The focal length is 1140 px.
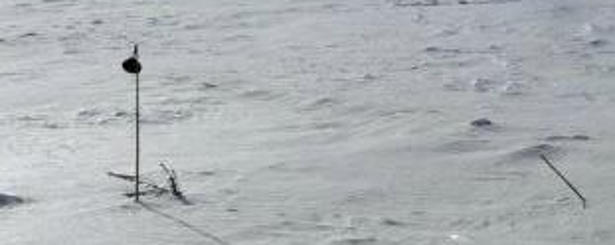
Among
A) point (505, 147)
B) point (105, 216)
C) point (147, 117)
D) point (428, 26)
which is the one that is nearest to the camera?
point (105, 216)

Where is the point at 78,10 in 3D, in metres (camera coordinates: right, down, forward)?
(-4.33, -2.11, 21.48)

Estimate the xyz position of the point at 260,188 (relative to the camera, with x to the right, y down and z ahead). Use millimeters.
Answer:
(-284, 397, 6851)

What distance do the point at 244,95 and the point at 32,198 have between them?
4.91 m

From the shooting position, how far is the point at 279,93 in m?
11.4

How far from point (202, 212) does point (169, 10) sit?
15.3 meters

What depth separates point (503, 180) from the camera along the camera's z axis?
278 inches

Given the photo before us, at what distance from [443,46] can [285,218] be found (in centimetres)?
907

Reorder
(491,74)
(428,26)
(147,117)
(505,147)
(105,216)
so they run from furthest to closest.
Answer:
1. (428,26)
2. (491,74)
3. (147,117)
4. (505,147)
5. (105,216)

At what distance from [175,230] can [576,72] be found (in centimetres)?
767

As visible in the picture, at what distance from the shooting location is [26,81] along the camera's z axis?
1250 centimetres

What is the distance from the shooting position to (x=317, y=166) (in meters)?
7.57

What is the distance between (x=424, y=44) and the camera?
15164mm

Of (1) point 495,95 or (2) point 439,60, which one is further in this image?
(2) point 439,60

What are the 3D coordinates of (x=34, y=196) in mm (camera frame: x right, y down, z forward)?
(-1573, 427, 6606)

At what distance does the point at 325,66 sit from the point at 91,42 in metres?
4.55

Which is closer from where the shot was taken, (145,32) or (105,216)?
(105,216)

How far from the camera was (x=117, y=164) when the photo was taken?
7.66 meters

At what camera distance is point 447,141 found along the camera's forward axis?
835 centimetres

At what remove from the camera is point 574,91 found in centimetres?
1108

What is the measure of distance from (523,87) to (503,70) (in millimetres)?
1305

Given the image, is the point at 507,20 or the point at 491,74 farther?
the point at 507,20

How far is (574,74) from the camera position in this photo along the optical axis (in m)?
12.3
